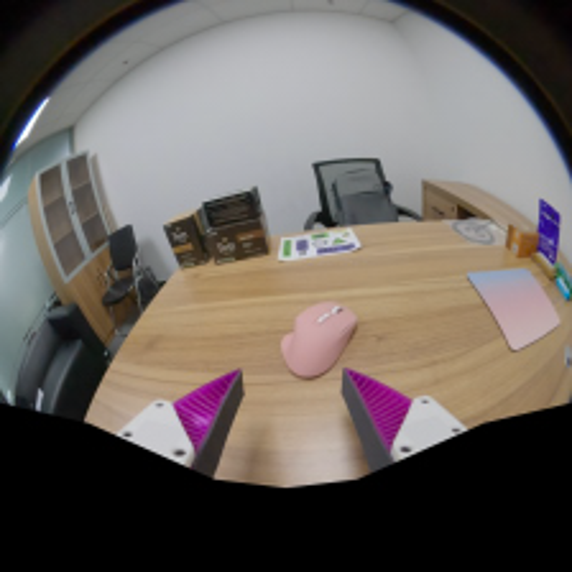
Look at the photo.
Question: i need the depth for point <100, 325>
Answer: About 149 cm from the camera.

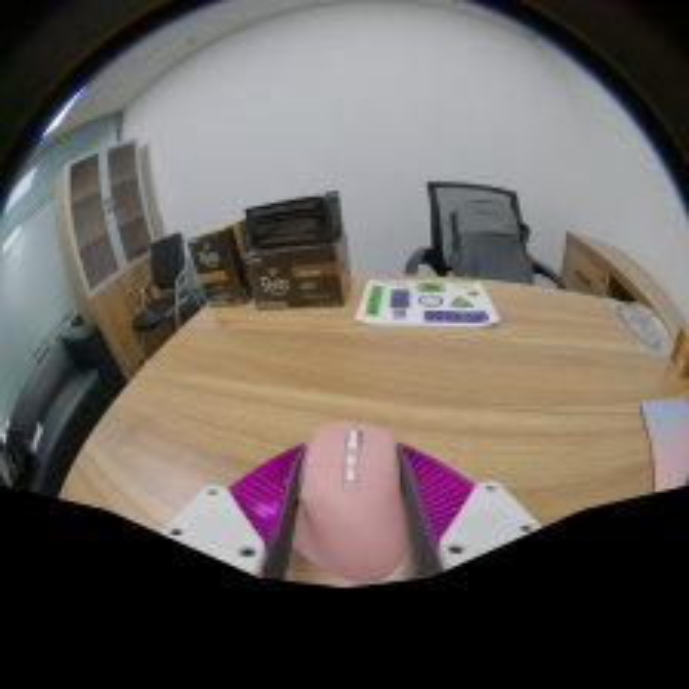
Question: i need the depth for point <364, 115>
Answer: About 108 cm from the camera.

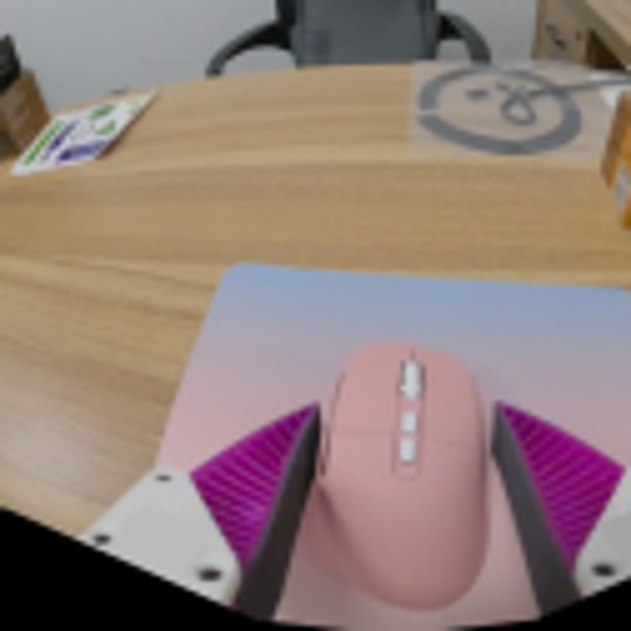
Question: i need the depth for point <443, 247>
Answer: About 26 cm from the camera.

